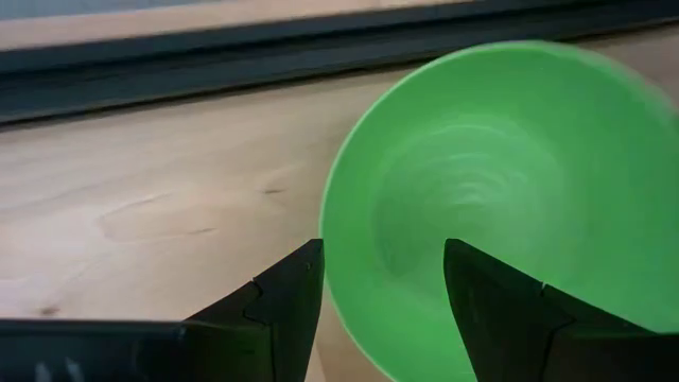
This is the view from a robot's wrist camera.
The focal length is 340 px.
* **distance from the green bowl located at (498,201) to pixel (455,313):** 94 millimetres
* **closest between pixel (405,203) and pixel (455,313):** Pixel (455,313)
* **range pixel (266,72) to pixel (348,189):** 60 millimetres
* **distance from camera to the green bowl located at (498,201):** 167 millimetres
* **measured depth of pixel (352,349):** 161 millimetres
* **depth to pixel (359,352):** 162 millimetres
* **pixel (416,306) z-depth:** 155 millimetres
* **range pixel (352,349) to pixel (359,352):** 4 millimetres
